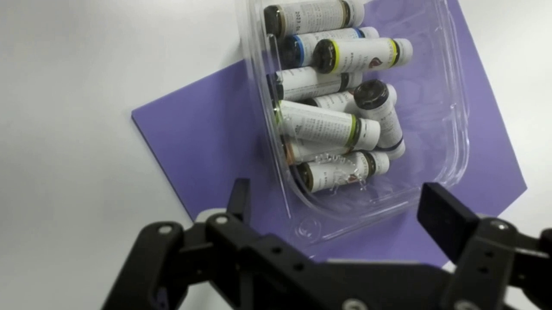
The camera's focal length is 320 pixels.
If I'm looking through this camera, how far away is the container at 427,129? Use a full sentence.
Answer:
Measured from the camera, the container at 427,129 is 30.9 cm away.
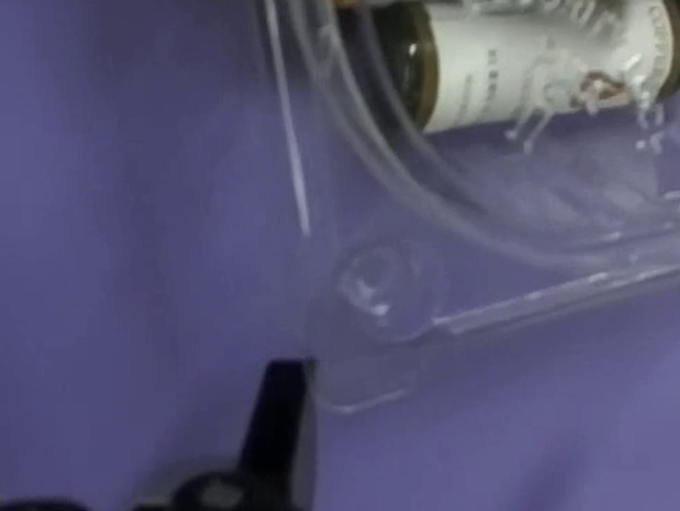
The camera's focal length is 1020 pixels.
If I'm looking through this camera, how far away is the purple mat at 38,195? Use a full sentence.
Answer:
Measured from the camera, the purple mat at 38,195 is 19.2 cm away.
